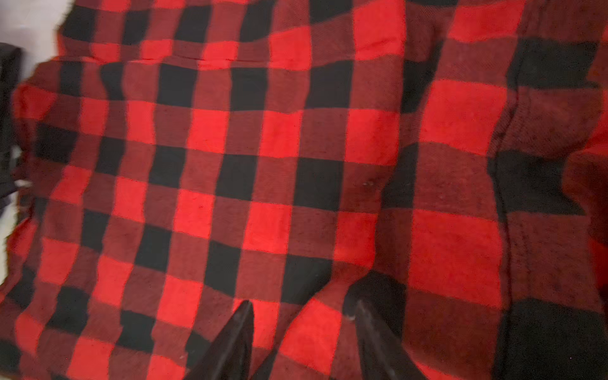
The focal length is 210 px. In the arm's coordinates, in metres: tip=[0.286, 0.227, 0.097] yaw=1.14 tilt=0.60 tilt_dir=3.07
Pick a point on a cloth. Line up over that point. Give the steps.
Cloth: at (300, 156)
Spot straight below the gripper: (322, 267)
Offset right in the picture ≈ -0.017 m
Offset up in the picture ≈ 0.086 m
Picture right, in the arm's axes = (cos(yaw), sin(yaw)) = (cos(1.14), sin(1.14)) = (0.418, 0.909)
Picture up, in the arm's axes = (-sin(yaw), cos(yaw)) = (-0.909, 0.418)
Move = offset right · picture right + offset up · picture up = -0.017 · (0.418, 0.909) + 0.086 · (-0.909, 0.418) = (-0.085, 0.020) m
Target = tip + move = (0.286, 0.227) + (-0.085, 0.020) = (0.201, 0.247) m
Distance to move = √((-0.085)² + 0.020²) = 0.087 m
Already lined up (within 0.02 m)? 0.087 ≥ 0.02, so no
